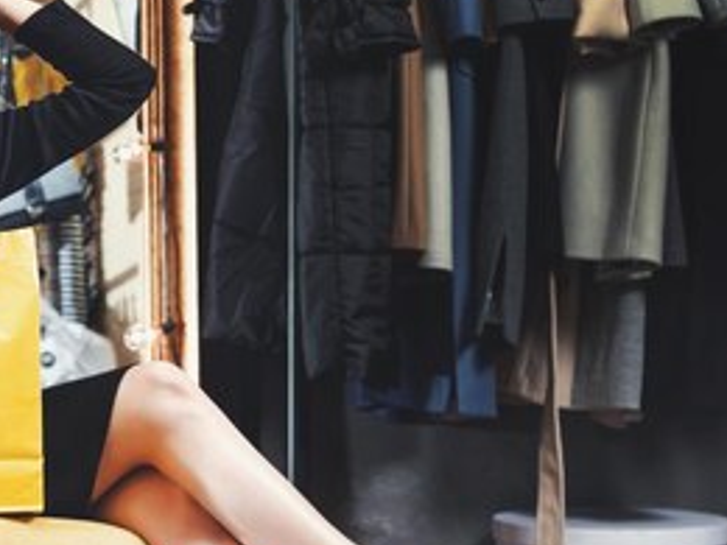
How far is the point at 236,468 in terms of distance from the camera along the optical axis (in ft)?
6.42

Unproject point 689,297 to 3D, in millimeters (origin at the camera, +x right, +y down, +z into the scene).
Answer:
(535, 43, 3077)

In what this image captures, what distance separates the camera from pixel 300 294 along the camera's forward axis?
2792mm

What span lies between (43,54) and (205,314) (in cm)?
65

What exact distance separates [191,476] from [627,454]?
1677 millimetres

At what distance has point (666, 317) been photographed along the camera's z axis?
309 cm

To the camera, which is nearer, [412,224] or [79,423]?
[79,423]

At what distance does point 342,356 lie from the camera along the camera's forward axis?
2706 mm

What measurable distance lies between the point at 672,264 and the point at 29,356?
4.36 feet

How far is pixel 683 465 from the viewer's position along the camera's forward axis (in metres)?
3.53

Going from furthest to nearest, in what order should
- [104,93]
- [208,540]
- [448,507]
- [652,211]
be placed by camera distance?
1. [448,507]
2. [652,211]
3. [104,93]
4. [208,540]

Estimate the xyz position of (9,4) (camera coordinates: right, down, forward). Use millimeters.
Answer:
(-447, -341, 2288)

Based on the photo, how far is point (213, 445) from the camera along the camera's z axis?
6.46 feet

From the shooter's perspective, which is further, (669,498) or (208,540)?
(669,498)

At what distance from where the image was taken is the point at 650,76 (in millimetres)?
2875

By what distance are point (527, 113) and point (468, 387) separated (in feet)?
1.40

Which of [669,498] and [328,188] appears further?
[669,498]

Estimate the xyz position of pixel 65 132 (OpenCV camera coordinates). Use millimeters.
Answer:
(-387, -183, 2351)

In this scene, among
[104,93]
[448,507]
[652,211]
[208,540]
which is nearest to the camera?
[208,540]

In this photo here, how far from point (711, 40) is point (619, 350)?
0.53 m

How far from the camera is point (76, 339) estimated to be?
9.63 feet

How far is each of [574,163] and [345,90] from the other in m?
0.38

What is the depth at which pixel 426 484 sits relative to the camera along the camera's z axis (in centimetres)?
338
